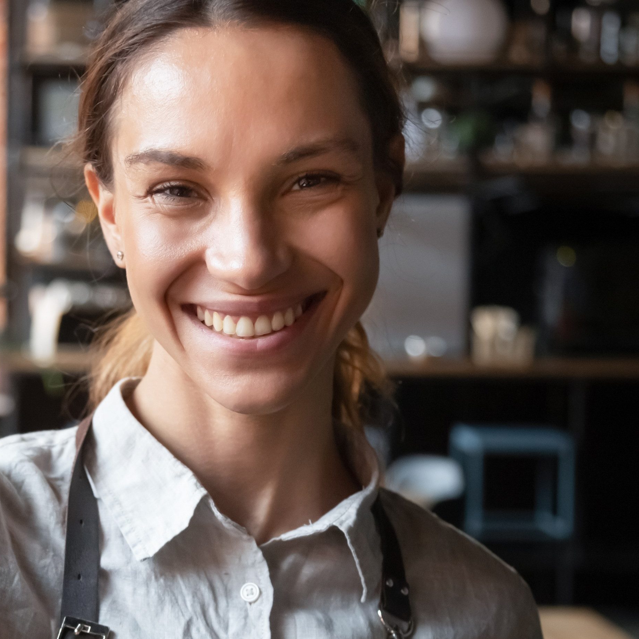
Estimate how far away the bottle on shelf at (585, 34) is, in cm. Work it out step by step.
Endpoints: (586, 6), (584, 62)
Real span ≈ 31.0 cm
Span in pixels = √((586 - 584)² + (62 - 6)²) = 56 px
Focal length ≈ 1130 px
Distance = focal length × real span / span in pixels = 1130 × 31.0 / 56 = 625.5 cm
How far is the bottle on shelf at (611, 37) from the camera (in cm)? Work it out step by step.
Endpoints: (611, 10), (608, 64)
Real span ≈ 30.2 cm
Span in pixels = √((611 - 608)² + (64 - 10)²) = 54 px
Distance = focal length × real span / span in pixels = 1130 × 30.2 / 54 = 632.0 cm
